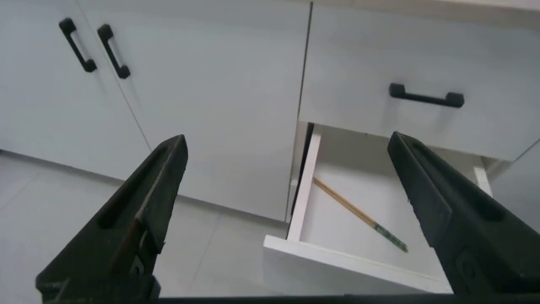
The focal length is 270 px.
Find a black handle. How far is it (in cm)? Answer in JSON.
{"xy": [426, 95], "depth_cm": 38.7}
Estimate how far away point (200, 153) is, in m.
0.632
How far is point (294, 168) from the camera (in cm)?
59.1
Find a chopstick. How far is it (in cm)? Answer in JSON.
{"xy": [359, 214], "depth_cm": 57.5}
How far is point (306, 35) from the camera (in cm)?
36.4
